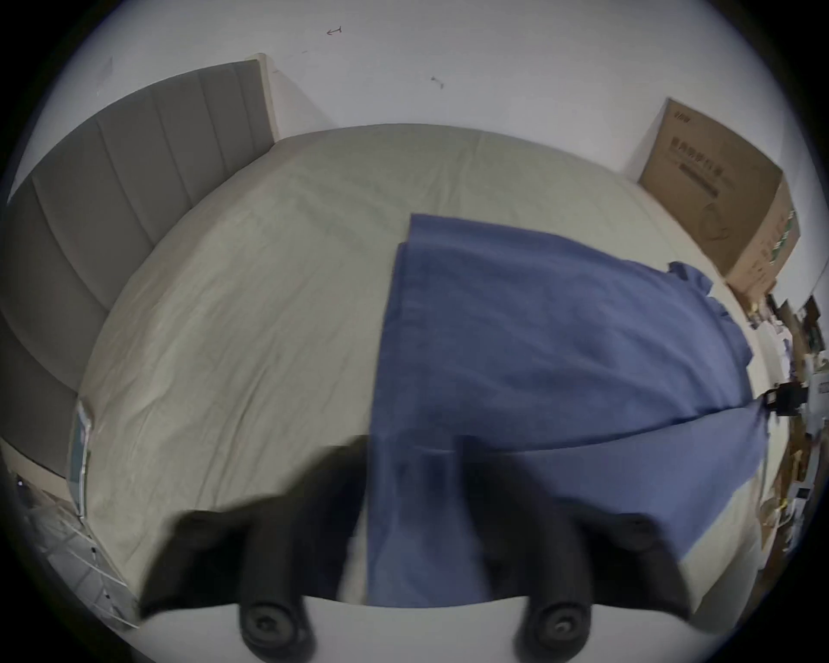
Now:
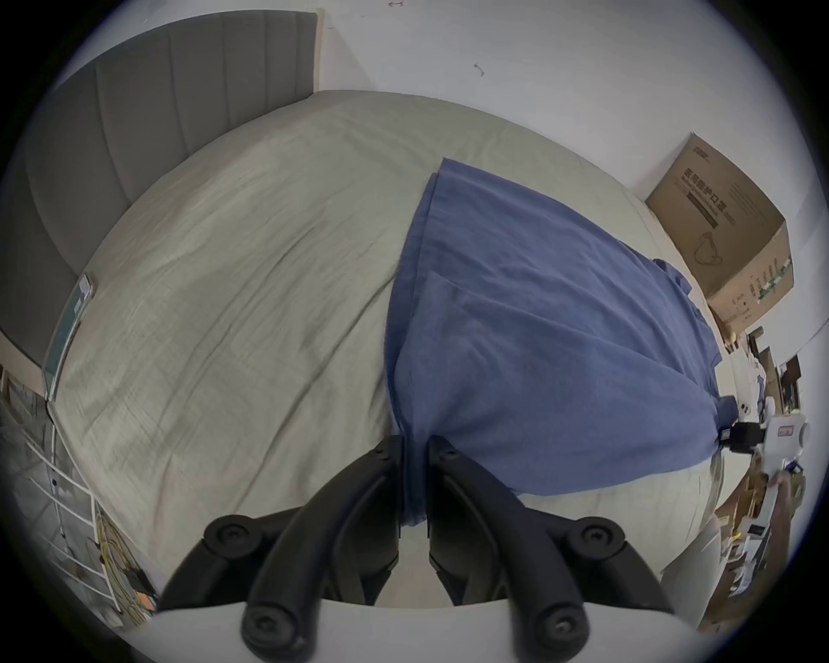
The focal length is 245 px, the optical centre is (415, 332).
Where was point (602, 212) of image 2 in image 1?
[605, 220]
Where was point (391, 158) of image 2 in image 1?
[351, 225]
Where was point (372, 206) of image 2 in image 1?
[331, 315]
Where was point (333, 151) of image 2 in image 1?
[286, 230]
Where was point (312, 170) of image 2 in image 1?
[263, 266]
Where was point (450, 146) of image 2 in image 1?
[420, 185]
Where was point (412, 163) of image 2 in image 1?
[376, 228]
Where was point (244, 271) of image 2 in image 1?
[211, 431]
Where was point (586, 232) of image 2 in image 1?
[597, 263]
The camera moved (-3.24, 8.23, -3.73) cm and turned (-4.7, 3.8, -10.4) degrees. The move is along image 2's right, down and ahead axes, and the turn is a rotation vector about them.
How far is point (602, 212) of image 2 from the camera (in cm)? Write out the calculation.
Match in image 1: (605, 220)
Lens distortion: too large to triangulate
Estimated depth: about 36.2 cm
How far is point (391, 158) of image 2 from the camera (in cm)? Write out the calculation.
Match in image 1: (351, 225)
Lens distortion: too large to triangulate
Estimated depth: about 27.9 cm
